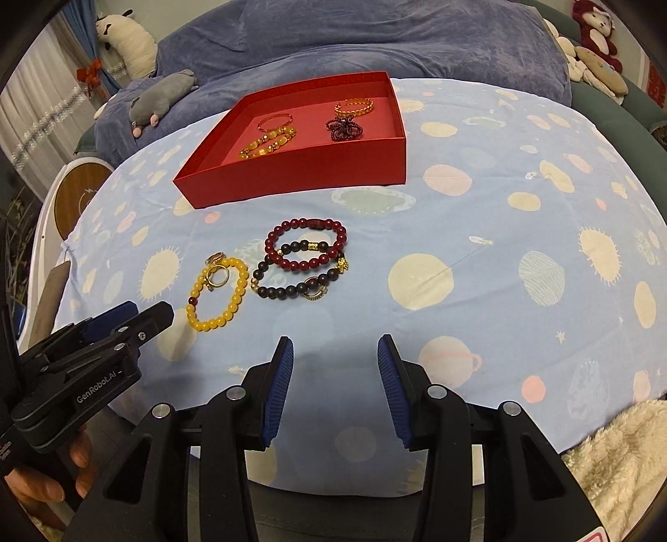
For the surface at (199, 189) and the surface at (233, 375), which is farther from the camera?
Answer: surface at (199, 189)
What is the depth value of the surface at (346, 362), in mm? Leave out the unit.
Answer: 154
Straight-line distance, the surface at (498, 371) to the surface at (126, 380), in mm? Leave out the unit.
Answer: 208
